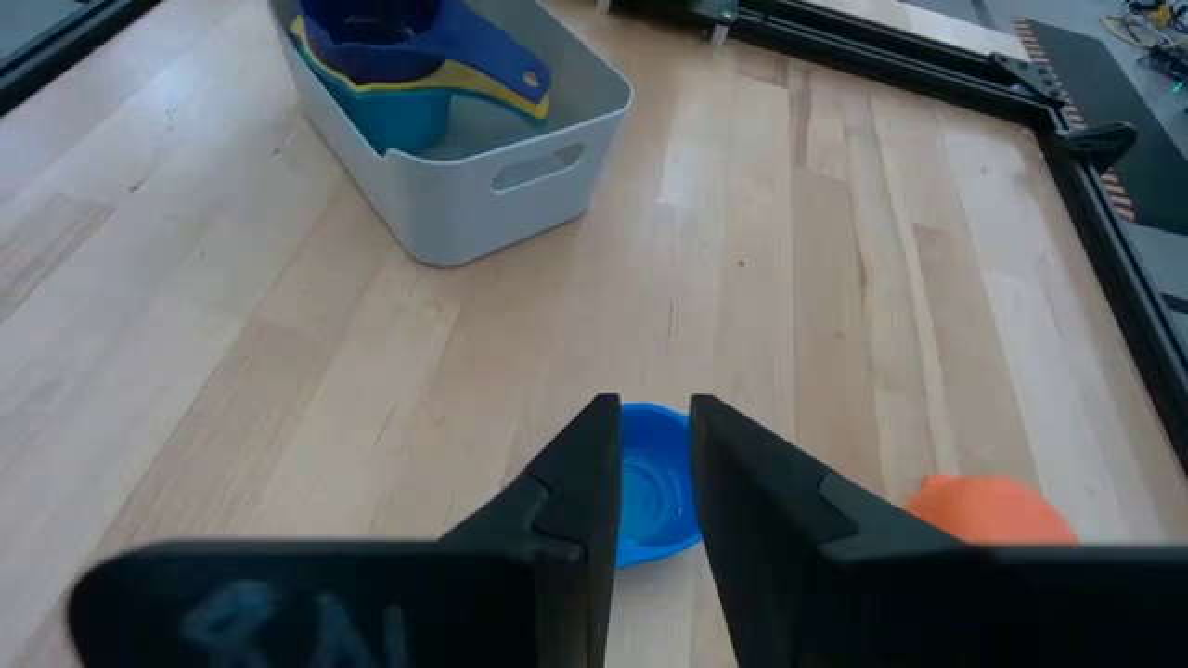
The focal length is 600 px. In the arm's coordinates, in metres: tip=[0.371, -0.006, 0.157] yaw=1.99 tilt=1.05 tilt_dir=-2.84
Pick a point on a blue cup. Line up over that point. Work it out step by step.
Blue cup: pixel (658, 516)
Spot straight below the gripper: (531, 641)
Gap right in the picture ≈ 0.051 m
Gap up in the picture ≈ 0.050 m
Picture right, in the arm's axes = (cos(yaw), sin(yaw)) = (cos(1.99), sin(1.99)) = (-0.407, 0.913)
Picture up, in the arm's axes = (-sin(yaw), cos(yaw)) = (-0.913, -0.407)
Move = gap right * picture right + gap up * picture up = 0.051 * (-0.407, 0.913) + 0.050 * (-0.913, -0.407) = (-0.066, 0.026) m
Goal = tip + move = (0.371, -0.006) + (-0.066, 0.026) = (0.305, 0.020) m
Distance to move = sqrt((-0.066)^2 + 0.026^2) = 0.071 m
Lined up before the move (within 0.02 m)? 0.071 >= 0.02, so no
